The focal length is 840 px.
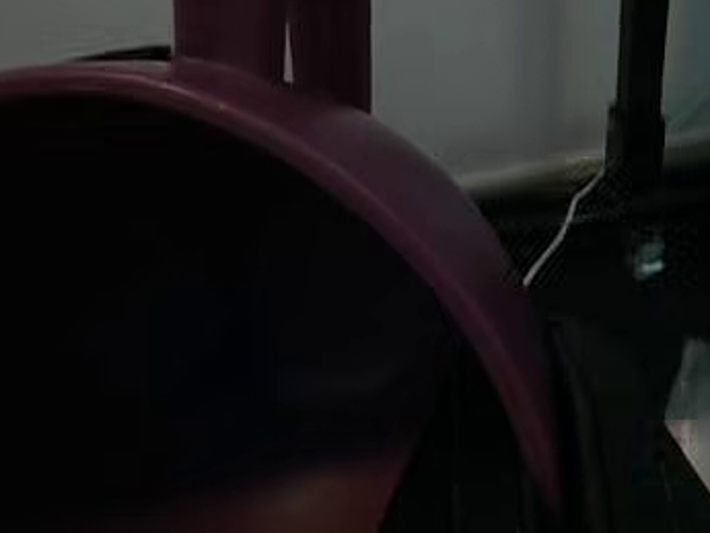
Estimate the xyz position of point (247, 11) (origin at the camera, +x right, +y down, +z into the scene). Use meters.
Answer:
(-0.010, -0.025, 0.082)

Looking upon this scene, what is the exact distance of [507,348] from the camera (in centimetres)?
6.9

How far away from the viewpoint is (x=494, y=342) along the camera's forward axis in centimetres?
6.8

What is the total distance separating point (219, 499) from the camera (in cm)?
13.6

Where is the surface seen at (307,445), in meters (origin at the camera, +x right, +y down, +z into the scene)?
(-0.008, 0.030, 0.142)

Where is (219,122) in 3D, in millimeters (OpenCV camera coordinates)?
(-11, -12, 69)

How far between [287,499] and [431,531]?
0.073 meters

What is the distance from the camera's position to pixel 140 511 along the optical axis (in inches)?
5.03

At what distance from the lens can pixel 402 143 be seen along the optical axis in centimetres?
8.2

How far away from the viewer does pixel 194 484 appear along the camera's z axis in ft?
0.445

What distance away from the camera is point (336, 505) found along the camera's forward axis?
137 mm

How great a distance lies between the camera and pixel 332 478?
0.459 feet

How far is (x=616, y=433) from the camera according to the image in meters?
0.075
